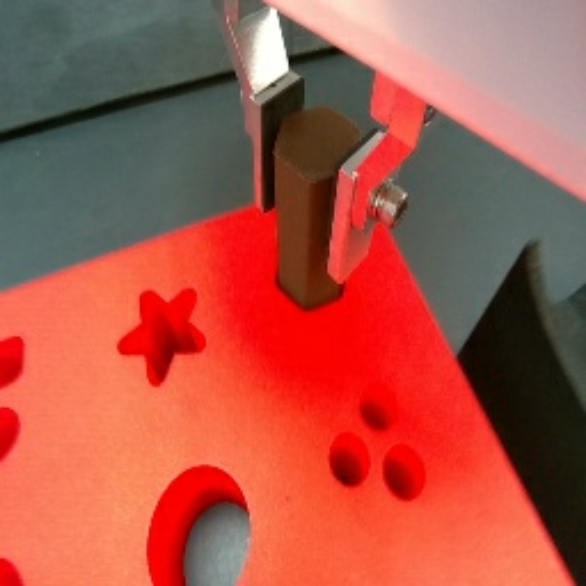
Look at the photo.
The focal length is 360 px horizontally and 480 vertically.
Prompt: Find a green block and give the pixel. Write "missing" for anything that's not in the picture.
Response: missing

